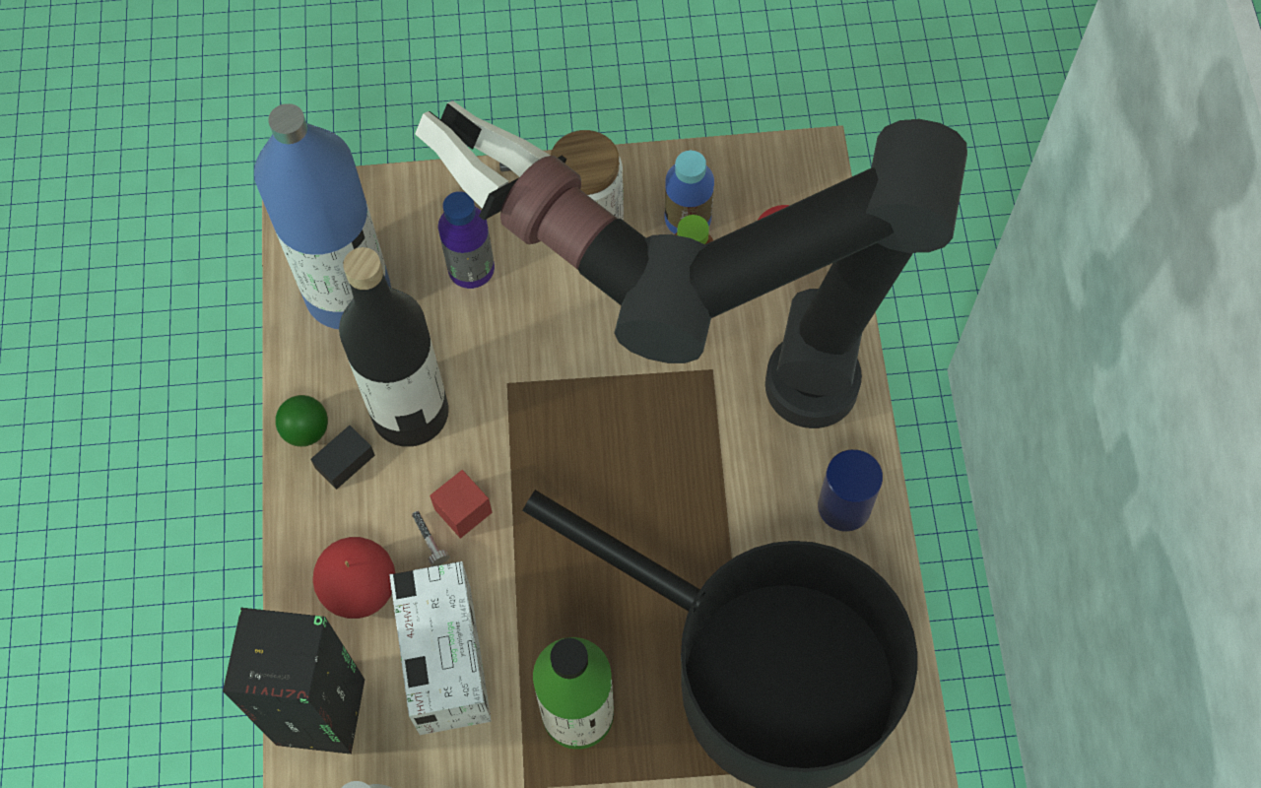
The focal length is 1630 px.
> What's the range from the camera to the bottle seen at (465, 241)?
5.1 ft.
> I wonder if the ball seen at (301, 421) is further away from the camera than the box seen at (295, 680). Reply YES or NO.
YES.
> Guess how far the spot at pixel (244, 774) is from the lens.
7.0 ft.
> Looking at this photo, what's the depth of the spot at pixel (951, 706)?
7.1 ft.
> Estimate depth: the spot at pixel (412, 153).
8.3 ft.
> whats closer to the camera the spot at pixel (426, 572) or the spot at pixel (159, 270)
The spot at pixel (426, 572).
